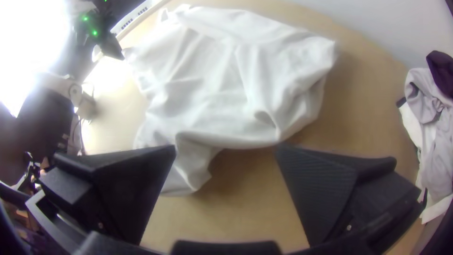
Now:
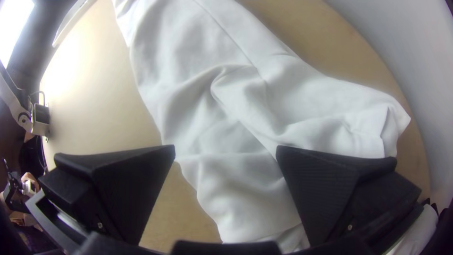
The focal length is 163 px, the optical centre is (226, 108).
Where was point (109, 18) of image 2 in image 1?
[157, 32]
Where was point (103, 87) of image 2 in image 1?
[166, 59]
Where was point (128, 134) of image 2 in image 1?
[192, 72]
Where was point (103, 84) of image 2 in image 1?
[166, 58]
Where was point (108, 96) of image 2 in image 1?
[172, 61]
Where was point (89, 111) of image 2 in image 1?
[154, 74]
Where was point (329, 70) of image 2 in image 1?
[295, 26]
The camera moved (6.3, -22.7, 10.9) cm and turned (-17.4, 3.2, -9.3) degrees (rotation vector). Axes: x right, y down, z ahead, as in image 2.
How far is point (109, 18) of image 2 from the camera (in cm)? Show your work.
In image 1: (157, 32)
Lens distortion: too large to triangulate
Depth ≈ 25.7 cm
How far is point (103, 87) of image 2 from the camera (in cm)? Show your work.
In image 1: (166, 59)
Lens distortion: too large to triangulate
Depth ≈ 21.4 cm
